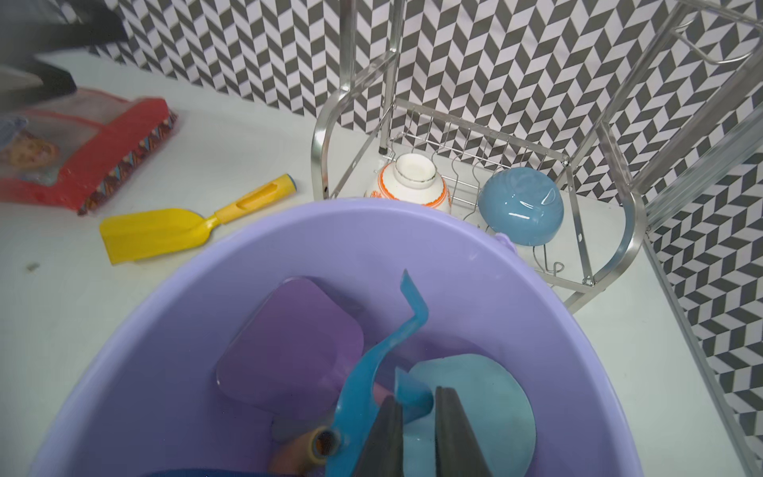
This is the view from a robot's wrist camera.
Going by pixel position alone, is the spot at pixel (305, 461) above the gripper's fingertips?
nope

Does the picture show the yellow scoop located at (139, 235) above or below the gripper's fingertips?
above

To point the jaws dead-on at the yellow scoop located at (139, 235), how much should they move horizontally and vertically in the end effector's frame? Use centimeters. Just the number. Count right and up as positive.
-30.0, -3.2

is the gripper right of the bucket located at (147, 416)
yep

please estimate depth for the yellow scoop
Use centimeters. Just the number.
29.9

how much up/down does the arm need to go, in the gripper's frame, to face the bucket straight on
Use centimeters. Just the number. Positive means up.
-0.8

